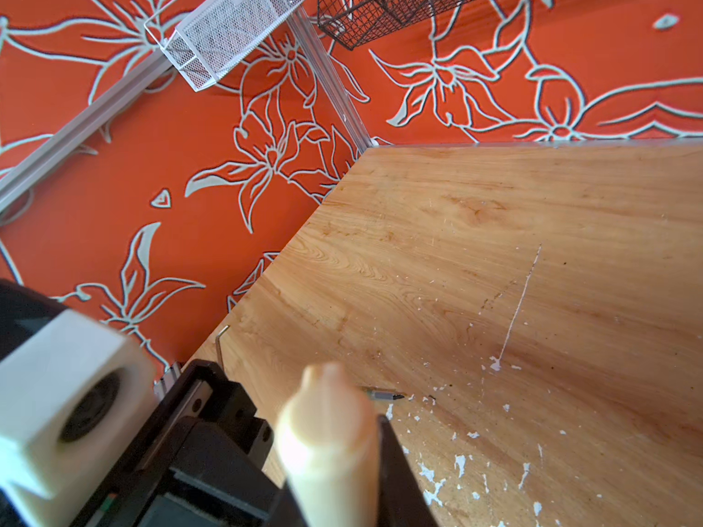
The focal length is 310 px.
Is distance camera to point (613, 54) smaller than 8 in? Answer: no
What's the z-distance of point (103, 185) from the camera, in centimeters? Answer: 57.5 cm
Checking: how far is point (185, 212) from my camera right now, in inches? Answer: 26.4 in
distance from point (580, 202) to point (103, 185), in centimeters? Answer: 80.1 cm
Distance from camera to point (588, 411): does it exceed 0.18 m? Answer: yes
